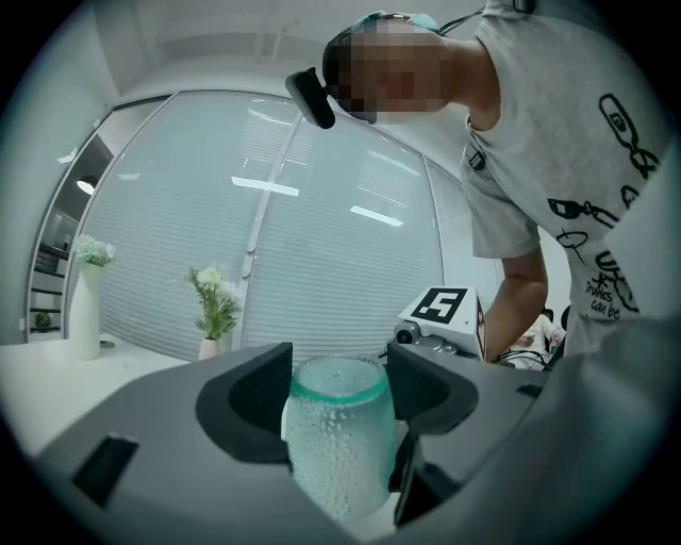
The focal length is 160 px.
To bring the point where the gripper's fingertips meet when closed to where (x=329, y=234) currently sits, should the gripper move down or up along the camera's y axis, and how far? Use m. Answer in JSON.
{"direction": "up", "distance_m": 0.209}

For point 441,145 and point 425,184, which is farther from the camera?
point 441,145

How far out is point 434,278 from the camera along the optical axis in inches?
36.28

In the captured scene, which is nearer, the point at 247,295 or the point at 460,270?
the point at 247,295

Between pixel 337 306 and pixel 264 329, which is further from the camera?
pixel 337 306

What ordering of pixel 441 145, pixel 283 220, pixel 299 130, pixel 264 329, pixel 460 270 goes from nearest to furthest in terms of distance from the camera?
pixel 264 329 < pixel 283 220 < pixel 299 130 < pixel 460 270 < pixel 441 145

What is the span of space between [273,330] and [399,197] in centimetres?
101.7

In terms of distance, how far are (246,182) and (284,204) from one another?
20.9 cm

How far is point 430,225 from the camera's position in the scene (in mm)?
1016

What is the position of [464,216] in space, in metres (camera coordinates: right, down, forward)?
(1.227, -0.519, 1.301)

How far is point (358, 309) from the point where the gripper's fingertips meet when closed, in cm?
59.6

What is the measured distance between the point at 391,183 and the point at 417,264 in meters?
0.55

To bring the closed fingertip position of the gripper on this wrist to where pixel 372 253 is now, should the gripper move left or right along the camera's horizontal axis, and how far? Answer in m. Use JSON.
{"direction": "right", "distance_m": 0.158}

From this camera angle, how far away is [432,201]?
109.9 cm

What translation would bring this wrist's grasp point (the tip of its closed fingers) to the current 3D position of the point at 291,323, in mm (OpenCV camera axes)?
(-189, 149, 465)

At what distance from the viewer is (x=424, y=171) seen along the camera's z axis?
1168 millimetres

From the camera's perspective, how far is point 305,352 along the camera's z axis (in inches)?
22.49

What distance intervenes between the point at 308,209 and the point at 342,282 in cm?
36.4

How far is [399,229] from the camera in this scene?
2.899 ft

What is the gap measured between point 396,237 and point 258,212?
0.71m

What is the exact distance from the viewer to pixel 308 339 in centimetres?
58.5

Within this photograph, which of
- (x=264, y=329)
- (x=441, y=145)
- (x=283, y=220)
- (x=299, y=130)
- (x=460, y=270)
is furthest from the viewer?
(x=441, y=145)

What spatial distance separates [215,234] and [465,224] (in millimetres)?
1870

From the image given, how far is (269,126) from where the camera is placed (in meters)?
0.70

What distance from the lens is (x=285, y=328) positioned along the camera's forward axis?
564 mm

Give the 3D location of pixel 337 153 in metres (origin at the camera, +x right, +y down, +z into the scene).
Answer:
(-0.008, -0.690, 0.837)

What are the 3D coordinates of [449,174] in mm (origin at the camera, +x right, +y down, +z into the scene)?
(1204, -1043, 1399)
